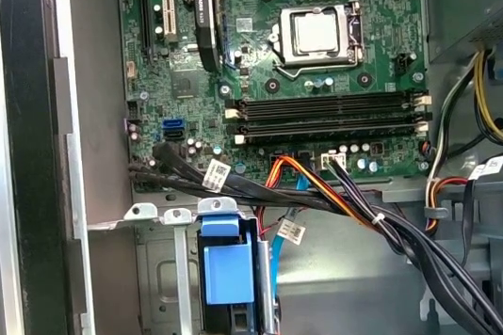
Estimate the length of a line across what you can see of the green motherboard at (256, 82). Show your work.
Actual size: about 24.5 cm
Edge pixels: (126, 82), (425, 82)
Size in pixels = 425 - 126 = 299 px
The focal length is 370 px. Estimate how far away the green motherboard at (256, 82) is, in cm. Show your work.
Depth = focal length * actual size / size in pixels = 370 * 24.5 / 299 = 30.3 cm
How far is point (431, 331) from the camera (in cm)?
32.4
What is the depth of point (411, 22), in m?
0.303
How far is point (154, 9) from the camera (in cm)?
30.0
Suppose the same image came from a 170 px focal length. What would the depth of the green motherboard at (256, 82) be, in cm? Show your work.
Depth = focal length * actual size / size in pixels = 170 * 24.5 / 299 = 13.9 cm
